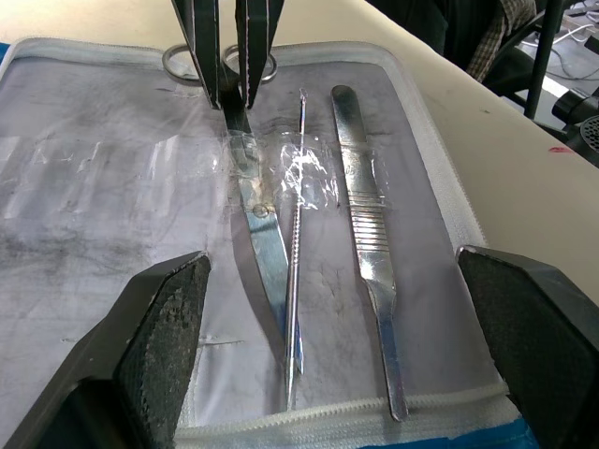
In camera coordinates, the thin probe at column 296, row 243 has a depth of 10.4 cm.
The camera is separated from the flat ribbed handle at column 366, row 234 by 10.7 cm.
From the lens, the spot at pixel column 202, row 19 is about 10.9 cm away.
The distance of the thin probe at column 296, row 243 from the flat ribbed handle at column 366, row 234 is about 2.0 cm.
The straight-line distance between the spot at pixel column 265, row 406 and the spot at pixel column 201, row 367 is 1.7 cm.
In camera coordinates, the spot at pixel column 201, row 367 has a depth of 8.5 cm.
